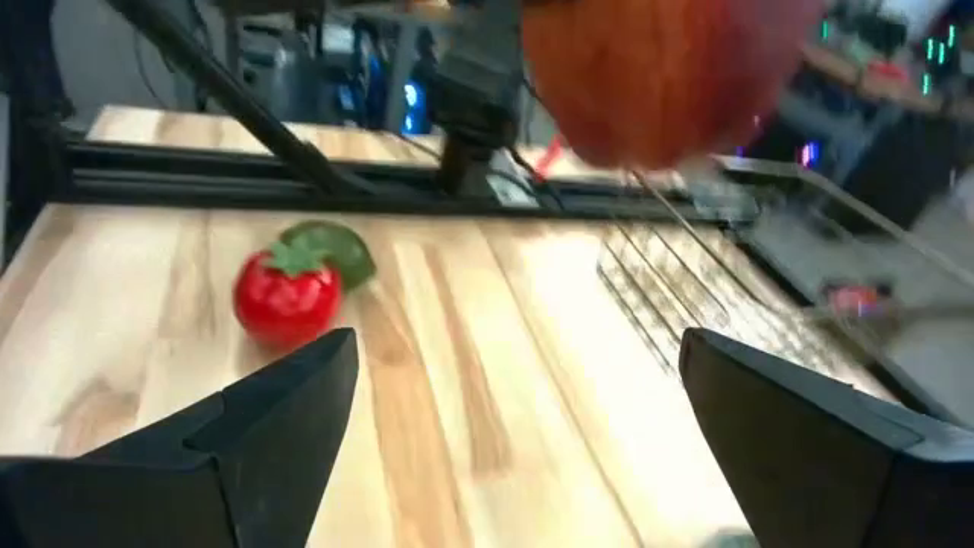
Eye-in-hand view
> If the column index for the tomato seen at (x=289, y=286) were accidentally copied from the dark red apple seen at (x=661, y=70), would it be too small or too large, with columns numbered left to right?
too large
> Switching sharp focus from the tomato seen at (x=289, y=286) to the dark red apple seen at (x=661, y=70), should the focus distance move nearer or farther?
nearer
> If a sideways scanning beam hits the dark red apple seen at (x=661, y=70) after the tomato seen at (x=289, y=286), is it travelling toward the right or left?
right
